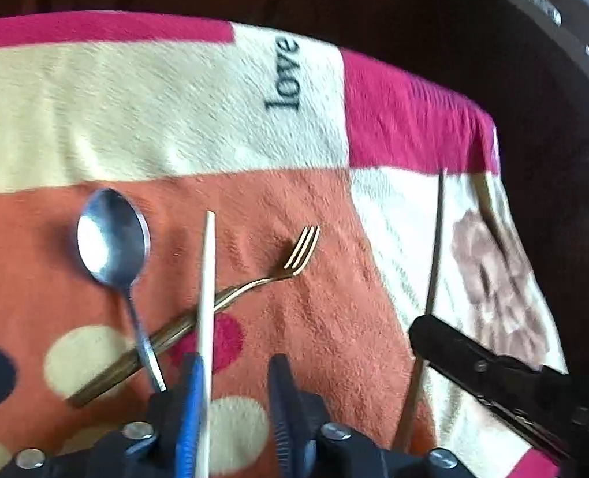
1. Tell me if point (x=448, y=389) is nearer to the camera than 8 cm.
nope
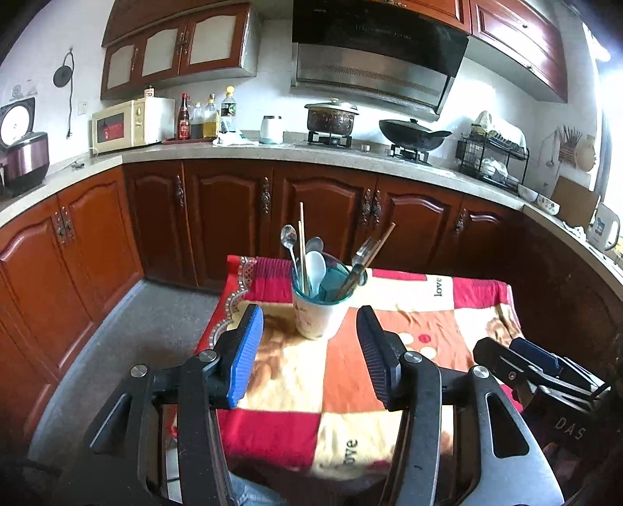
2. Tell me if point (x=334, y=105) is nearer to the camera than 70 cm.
nope
